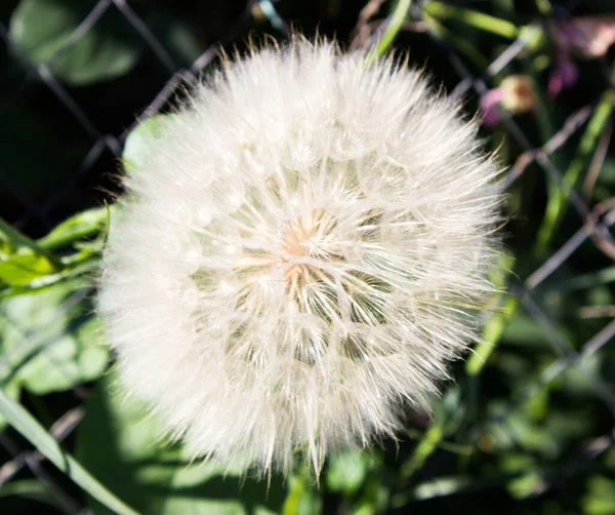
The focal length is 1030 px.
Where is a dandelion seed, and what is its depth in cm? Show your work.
Location: (299, 255)
Opposite edges: (189, 446), (413, 71)
Span in the image = √((413 − 189)² + (446 − 71)²) = 437 px
True span ≈ 9.1 cm
Depth = focal length × true span ÷ span in the image = 1030 × 9.1 ÷ 437 = 21.4 cm
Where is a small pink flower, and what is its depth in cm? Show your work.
Location: (508, 98)
Opposite edges: (482, 114), (533, 84)
Span in the image = √((533 − 482)² + (114 − 84)²) = 59 px
True span ≈ 1.7 cm
Depth = focal length × true span ÷ span in the image = 1030 × 1.7 ÷ 59 = 29.7 cm
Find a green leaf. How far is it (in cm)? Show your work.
Location: (76, 228)
Opposite edges: (40, 246), (115, 208)
Span in the image = √((115 − 40)² + (246 − 208)²) = 84 px
True span ≈ 1.9 cm
Depth = focal length × true span ÷ span in the image = 1030 × 1.9 ÷ 84 = 23.3 cm
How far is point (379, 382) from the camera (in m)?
0.21
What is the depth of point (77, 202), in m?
0.31
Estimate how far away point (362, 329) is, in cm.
21.0
